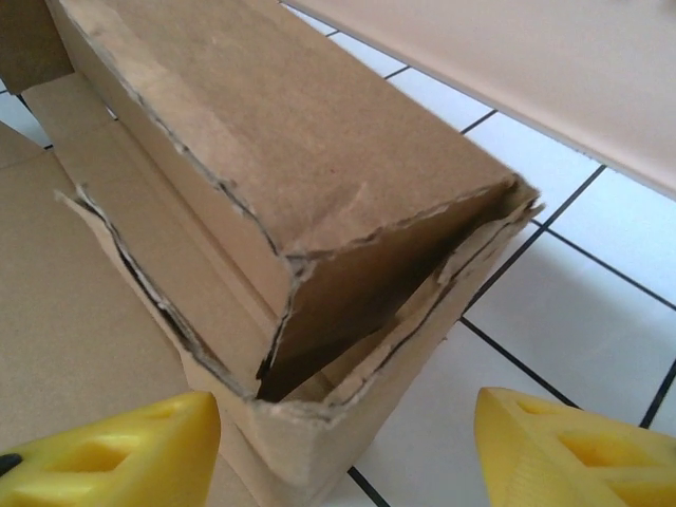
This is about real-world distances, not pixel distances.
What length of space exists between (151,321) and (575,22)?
0.372 metres

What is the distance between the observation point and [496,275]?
9.94 inches

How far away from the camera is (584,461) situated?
71mm

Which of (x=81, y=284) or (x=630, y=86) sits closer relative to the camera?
(x=81, y=284)

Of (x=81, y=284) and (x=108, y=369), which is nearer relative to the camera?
(x=108, y=369)

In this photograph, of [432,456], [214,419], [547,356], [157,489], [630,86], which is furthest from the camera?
[630,86]

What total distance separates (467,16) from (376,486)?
390 millimetres

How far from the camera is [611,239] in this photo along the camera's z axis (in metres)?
0.275

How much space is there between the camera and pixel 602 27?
31.0 cm

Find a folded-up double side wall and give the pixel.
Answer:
(317, 137)

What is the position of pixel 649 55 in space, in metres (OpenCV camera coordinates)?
(0.225, -0.146, 0.299)

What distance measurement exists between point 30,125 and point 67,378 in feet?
0.760

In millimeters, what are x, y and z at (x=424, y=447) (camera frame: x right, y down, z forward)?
(40, 87, 190)

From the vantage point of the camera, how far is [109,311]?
0.227 m

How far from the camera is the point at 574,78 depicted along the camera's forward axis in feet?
1.118

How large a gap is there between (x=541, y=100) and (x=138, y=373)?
1.231ft

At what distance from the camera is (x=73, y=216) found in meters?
0.261

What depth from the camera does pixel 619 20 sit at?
0.988 ft
